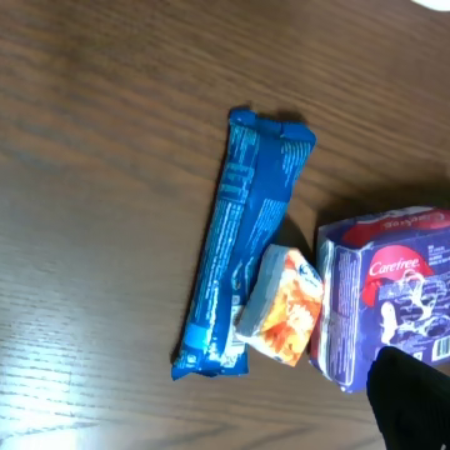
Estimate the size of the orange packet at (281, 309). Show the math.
Actual size ≈ 7.1 cm
Edge pixels: (263, 353), (303, 257)
Apparent size = √((303 - 263)² + (353 - 257)²) = 104 px
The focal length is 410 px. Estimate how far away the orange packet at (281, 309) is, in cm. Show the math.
Depth = focal length × actual size / apparent size = 410 × 7.1 / 104 = 28.0 cm
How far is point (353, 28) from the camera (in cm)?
29.2
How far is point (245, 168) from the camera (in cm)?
27.0
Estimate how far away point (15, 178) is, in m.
0.25
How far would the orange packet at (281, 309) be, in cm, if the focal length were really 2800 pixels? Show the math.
Depth = focal length × actual size / apparent size = 2800 × 7.1 / 104 = 191.2 cm
